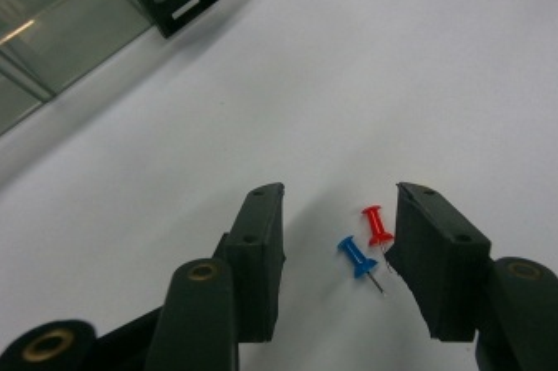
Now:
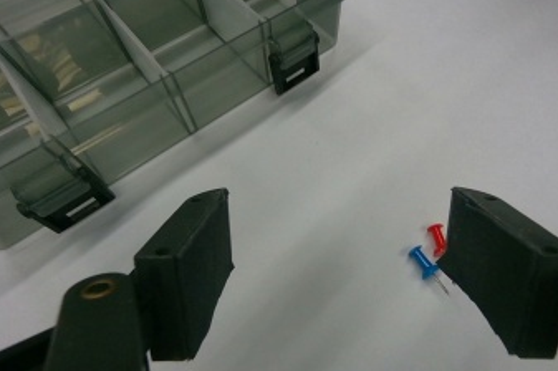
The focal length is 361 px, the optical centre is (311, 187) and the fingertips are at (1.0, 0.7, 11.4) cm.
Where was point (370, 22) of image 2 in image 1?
out of view
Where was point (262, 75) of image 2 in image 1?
[141, 10]
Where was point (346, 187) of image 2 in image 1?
[261, 161]
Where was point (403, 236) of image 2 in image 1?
[333, 221]
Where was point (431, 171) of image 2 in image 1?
[367, 133]
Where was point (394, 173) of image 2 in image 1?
[322, 138]
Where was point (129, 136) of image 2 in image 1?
out of view
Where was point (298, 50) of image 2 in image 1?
out of view
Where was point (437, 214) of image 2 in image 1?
[373, 192]
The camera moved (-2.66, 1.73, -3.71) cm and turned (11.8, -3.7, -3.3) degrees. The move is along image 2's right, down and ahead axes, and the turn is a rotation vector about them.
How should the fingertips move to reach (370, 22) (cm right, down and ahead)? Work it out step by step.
In image 1: out of view, so can't triangulate
Estimated depth ~ 21.7 cm
Right of the camera = (x - centre x) * depth / focal length = (370 - 311) * 21.7 / 361 = 3.5 cm
Down from the camera = (y - centre y) * depth / focal length = (22 - 187) * 21.7 / 361 = -9.9 cm
Offset = (right, down, depth) - fingertips = (3.5, -9.9, 21.7) - (1.0, 0.7, 11.4) = (2.5, -10.6, 10.3) cm
If I closed now, would that point be between the fingertips? no
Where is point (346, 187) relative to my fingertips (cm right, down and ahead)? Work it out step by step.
In image 1: (261, 161)
Lens distortion: small
Without the rotation = (261, 161) rotated by (-11.8, 3.7, 3.3) degrees = (284, 233)
Disparity in x = 284 - 346 = -62 px
Pixels from centre = 284 - 311 = -27 px
Depth = (focal length * move right - pixels from centre * move ahead) / disparity = (361 * (-2.66) - (-27) * (-3.71)) / (-62) = (-960.26 - 100.17) / (-62) = -1060.43 / (-62) = 17.1 cm
Right of the camera = (x - centre x) * depth / focal length = (346 - 311) * 17.1 / 361 = 1.7 cm
Down from the camera = (y - centre y) * depth / focal length = (187 - 187) * 17.1 / 361 = 0.0 cm
Offset = (right, down, depth) - fingertips = (1.7, 0.0, 17.1) - (1.0, 0.7, 11.4) = (0.7, -0.7, 5.7) cm
If I closed now, would that point be between the fingertips? no
